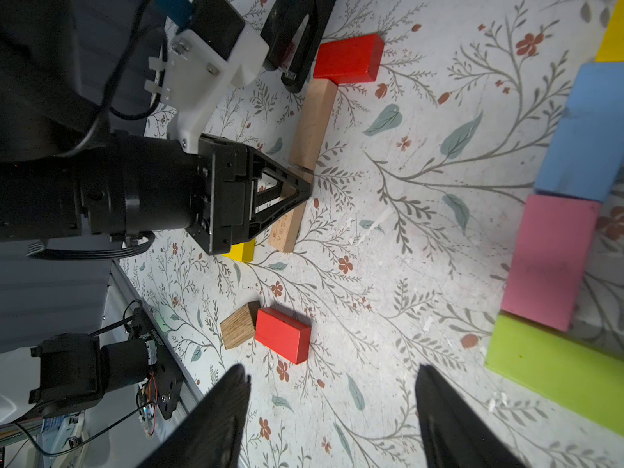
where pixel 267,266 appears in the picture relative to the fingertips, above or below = above
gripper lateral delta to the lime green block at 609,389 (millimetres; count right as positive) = 123
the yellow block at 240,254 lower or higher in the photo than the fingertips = higher
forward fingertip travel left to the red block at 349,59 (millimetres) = 192
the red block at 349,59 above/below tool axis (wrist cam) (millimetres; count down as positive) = -109
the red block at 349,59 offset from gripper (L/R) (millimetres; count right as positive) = 11
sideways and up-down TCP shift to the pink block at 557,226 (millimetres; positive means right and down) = 112, -30
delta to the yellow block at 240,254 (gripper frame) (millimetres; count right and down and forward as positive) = -105, 64, 184
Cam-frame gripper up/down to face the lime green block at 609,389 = down
